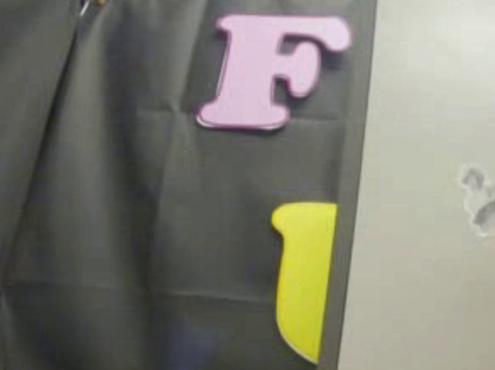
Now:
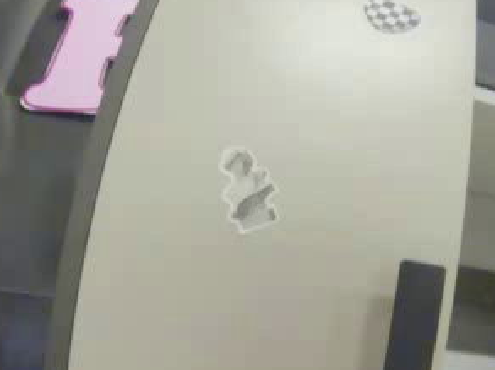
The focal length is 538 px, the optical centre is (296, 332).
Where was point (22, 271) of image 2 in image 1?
[221, 277]
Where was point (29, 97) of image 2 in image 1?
[204, 114]
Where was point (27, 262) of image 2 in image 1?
[226, 269]
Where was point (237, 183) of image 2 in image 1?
[473, 195]
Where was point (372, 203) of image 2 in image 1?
out of view
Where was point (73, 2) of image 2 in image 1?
[228, 23]
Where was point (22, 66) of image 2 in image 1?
[192, 86]
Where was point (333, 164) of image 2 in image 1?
out of view
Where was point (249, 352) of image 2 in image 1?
[494, 336]
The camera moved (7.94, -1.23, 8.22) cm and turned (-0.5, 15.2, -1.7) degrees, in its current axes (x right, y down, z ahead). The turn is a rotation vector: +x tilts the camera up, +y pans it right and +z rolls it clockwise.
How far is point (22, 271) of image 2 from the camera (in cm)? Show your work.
Same point in image 1: (221, 277)
Lens distortion: too large to triangulate
Depth by eye ≈ 83.0 cm
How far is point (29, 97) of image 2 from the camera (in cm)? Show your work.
Same point in image 1: (204, 114)
Lens distortion: too large to triangulate
Depth by eye ≈ 85.0 cm
